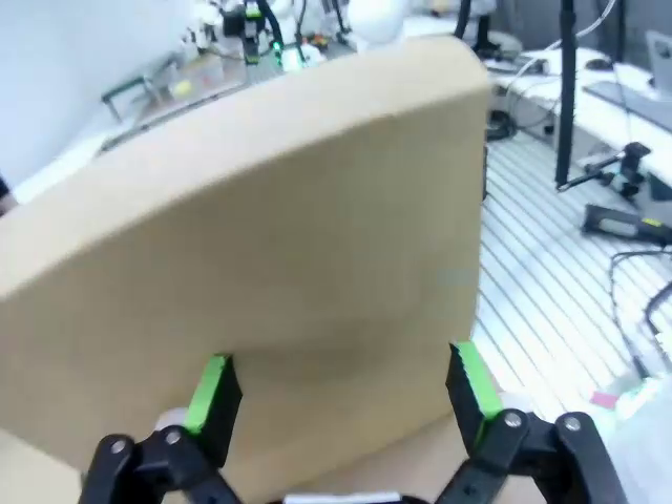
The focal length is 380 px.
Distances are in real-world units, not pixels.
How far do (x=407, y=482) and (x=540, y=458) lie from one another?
207 millimetres

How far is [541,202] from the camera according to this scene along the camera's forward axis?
2.130 feet

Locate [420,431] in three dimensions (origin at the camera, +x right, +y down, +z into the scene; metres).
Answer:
(0.068, 0.139, 0.280)

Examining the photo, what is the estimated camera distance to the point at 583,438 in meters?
0.075

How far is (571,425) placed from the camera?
80mm

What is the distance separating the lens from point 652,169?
0.508 metres

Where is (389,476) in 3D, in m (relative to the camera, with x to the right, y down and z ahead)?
(0.041, 0.169, 0.260)

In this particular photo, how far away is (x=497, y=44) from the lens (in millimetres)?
2096

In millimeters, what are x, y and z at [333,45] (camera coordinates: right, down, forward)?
(-14, -1201, 1930)

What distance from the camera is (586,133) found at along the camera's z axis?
0.636 metres

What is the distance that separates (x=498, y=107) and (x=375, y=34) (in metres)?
0.458

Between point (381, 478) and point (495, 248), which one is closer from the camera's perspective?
point (381, 478)

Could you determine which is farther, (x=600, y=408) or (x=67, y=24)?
(x=67, y=24)

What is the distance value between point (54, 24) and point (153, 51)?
995mm

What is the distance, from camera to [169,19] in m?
2.473

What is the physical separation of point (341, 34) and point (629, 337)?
2.196 m

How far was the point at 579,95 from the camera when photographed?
73.0 centimetres

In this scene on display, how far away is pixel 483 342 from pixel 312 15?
2.510 m

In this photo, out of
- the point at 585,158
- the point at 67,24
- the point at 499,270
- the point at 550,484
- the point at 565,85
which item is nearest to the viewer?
the point at 550,484

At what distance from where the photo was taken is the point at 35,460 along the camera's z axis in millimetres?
299

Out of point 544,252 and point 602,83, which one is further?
point 602,83

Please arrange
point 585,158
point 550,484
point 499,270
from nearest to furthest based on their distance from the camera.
1. point 550,484
2. point 499,270
3. point 585,158

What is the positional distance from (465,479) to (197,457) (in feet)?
0.208
